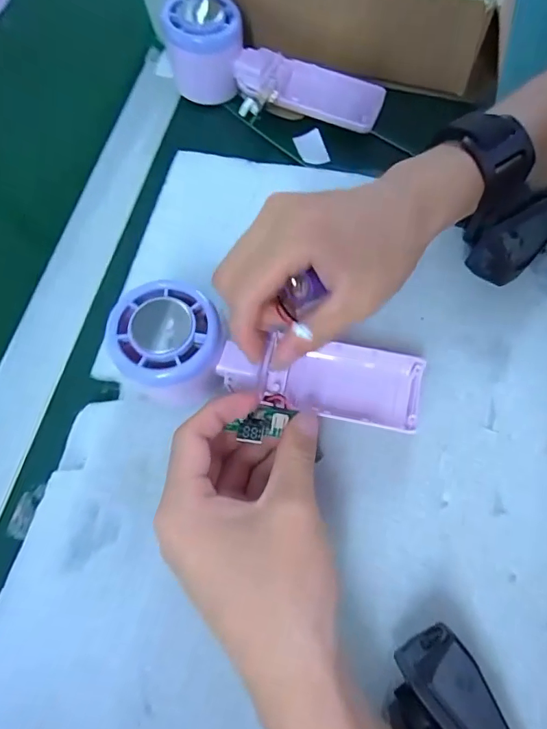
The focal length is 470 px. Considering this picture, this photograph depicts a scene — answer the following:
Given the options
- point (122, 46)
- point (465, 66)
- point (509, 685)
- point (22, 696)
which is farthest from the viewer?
point (122, 46)

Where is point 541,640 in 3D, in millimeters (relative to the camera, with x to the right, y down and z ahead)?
(130, 133, 224)

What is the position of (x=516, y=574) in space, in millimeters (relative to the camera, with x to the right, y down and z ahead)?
(122, 105, 230)

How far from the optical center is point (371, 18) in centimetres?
30.9

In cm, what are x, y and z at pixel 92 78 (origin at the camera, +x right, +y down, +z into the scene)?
(-17.2, -27.5, 44.7)

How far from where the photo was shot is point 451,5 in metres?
0.283

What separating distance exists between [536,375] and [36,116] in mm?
515

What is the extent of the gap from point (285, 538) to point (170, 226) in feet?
0.744

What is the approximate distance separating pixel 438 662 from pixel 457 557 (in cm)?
5.6

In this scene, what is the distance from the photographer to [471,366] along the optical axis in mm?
268

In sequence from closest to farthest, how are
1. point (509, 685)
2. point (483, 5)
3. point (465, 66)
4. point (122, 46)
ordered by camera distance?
point (509, 685) → point (483, 5) → point (465, 66) → point (122, 46)

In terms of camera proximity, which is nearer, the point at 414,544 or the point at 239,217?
the point at 414,544

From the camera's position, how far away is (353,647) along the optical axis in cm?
22.9

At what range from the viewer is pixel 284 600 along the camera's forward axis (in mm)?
182

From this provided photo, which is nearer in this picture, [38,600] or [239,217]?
[38,600]

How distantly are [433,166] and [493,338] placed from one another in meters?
0.107

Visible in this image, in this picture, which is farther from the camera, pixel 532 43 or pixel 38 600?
pixel 532 43

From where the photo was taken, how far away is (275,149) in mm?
346

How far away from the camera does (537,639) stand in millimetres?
224

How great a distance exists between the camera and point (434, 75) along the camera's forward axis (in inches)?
13.14

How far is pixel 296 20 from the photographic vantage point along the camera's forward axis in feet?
1.083

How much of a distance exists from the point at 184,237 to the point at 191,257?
0.017 meters

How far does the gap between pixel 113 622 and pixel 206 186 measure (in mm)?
272
